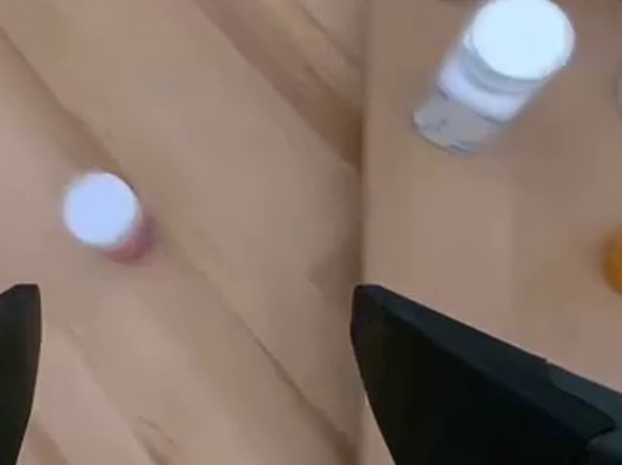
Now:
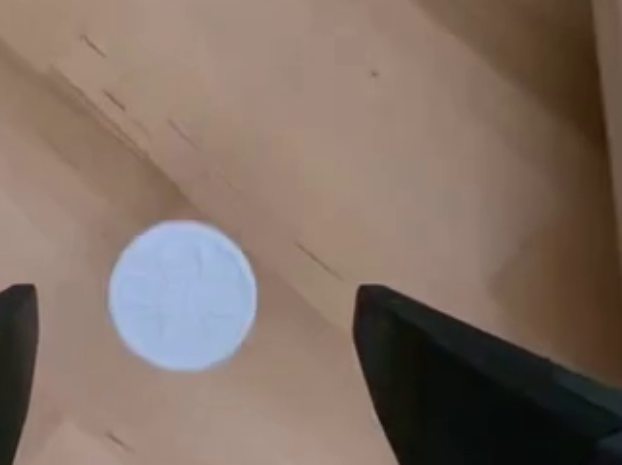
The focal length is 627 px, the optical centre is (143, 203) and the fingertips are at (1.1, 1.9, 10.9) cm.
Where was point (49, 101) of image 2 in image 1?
[75, 132]
